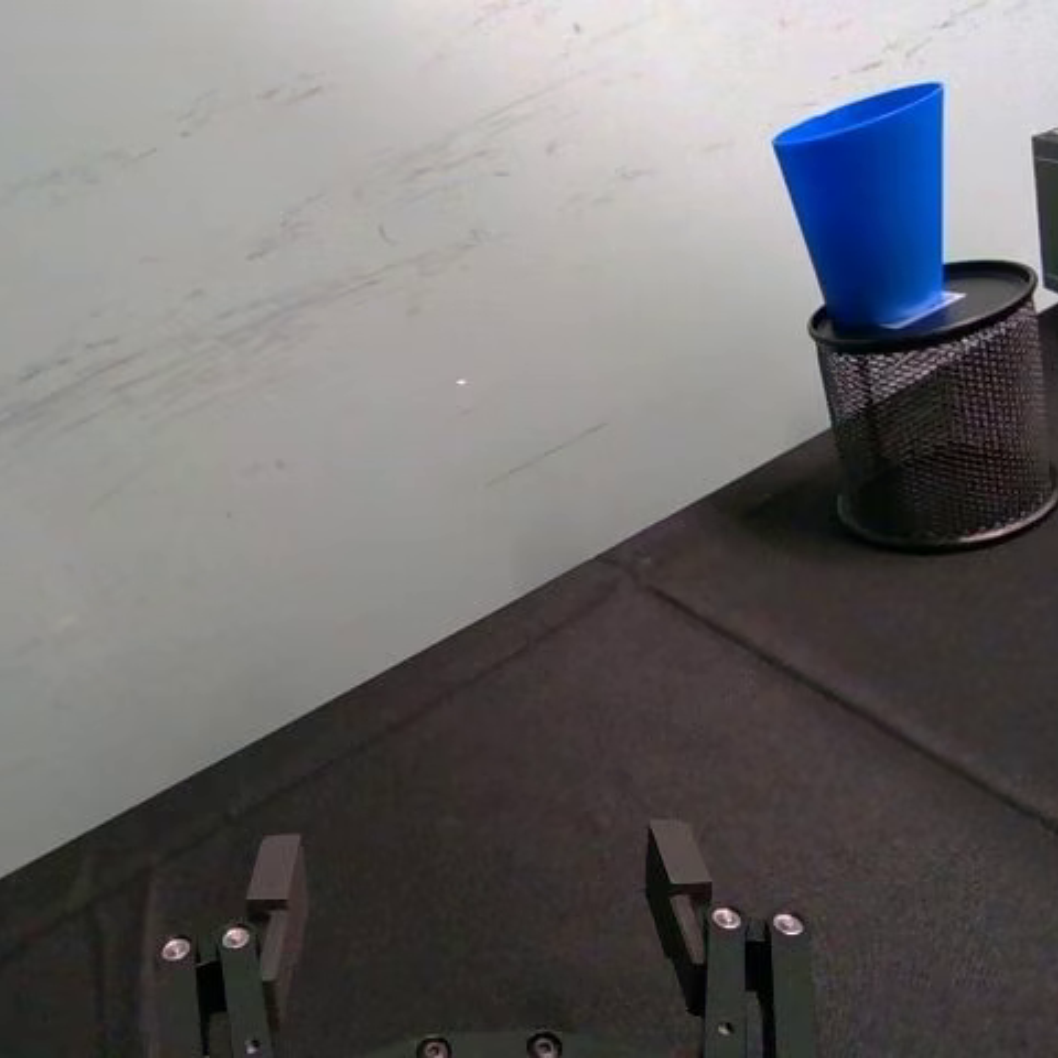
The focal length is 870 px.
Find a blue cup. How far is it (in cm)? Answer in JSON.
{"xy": [862, 166], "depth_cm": 32.5}
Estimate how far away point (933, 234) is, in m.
0.338
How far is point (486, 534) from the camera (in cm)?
74.3
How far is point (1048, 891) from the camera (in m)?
0.229
